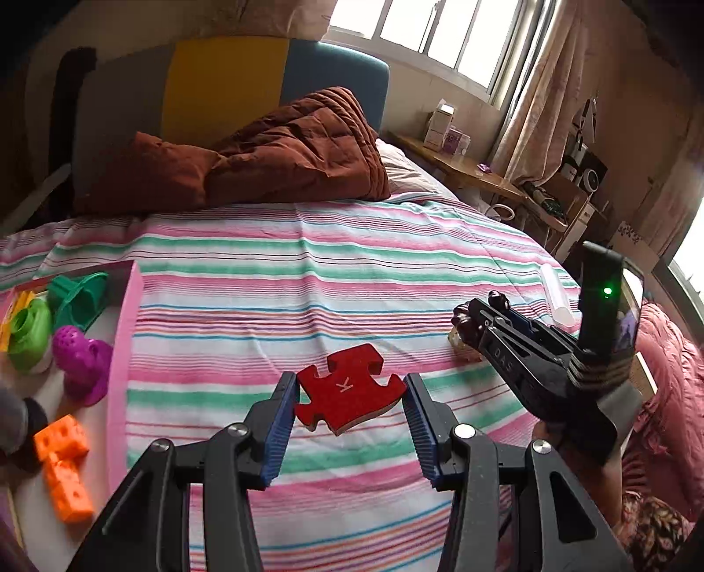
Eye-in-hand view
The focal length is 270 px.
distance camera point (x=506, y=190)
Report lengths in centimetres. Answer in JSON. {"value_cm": 90.5}
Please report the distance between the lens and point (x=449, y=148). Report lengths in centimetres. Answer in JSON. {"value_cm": 106.7}
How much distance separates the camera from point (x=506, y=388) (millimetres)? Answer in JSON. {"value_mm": 228}
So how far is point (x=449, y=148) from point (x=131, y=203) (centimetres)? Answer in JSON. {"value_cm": 128.0}
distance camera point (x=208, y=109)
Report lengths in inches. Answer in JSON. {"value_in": 22.3}
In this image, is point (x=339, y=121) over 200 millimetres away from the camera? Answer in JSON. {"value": true}
